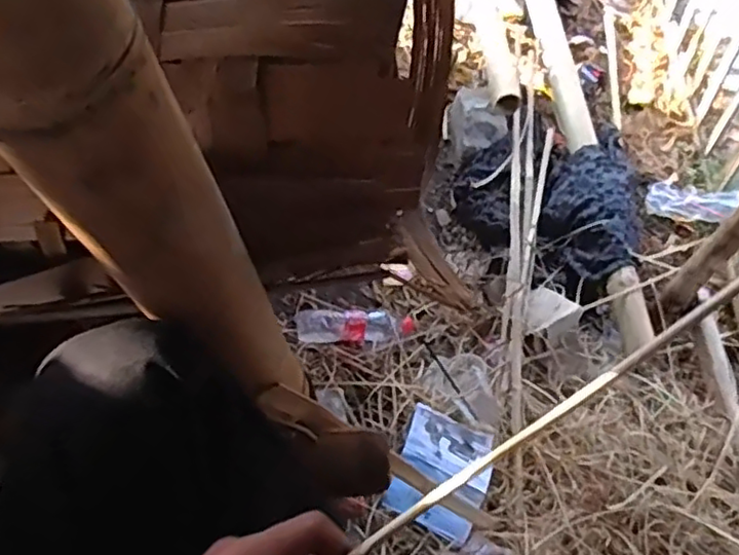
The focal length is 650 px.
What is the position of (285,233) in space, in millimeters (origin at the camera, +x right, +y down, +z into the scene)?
(-65, -34, 504)

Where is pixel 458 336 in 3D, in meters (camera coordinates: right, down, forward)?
(0.176, 0.117, 1.296)

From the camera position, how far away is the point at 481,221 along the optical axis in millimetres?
1395

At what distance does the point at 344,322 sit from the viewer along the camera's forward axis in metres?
1.242

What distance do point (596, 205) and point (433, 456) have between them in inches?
23.85

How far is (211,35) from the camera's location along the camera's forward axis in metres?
0.490

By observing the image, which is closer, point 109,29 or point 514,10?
point 109,29

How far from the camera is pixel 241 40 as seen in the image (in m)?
0.491

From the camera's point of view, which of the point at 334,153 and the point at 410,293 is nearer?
the point at 334,153

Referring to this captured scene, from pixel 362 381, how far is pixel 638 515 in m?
0.514

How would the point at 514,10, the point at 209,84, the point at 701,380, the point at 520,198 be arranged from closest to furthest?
the point at 209,84
the point at 701,380
the point at 520,198
the point at 514,10

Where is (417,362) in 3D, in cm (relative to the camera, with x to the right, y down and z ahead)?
(9.2, 16.3, 125.6)

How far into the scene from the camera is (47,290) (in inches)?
21.38

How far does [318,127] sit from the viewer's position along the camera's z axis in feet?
1.592

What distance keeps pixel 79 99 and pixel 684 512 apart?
111.8 cm

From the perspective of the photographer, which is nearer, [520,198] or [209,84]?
[209,84]

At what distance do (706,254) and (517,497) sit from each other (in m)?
0.526

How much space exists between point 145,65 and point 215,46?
221 millimetres

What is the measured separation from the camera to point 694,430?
3.699 ft

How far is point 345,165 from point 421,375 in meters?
0.797

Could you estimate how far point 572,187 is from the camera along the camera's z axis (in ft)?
4.445

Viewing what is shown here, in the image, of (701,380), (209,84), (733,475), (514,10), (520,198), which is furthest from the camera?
(514,10)

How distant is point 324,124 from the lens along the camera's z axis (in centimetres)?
48.5
